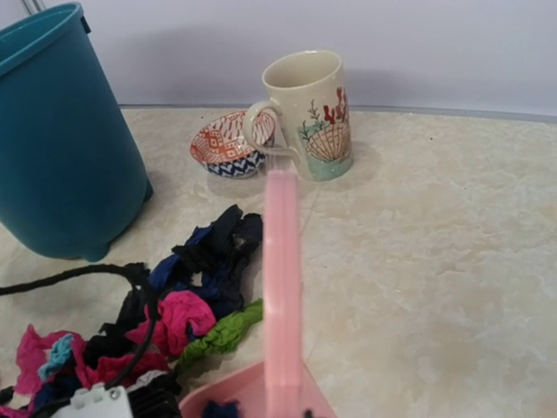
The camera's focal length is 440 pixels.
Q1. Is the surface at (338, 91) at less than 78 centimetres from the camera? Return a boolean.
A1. true

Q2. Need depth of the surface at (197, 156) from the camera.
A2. Around 57.5 centimetres.

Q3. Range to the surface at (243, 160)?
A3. I'd estimate 54.0 centimetres.

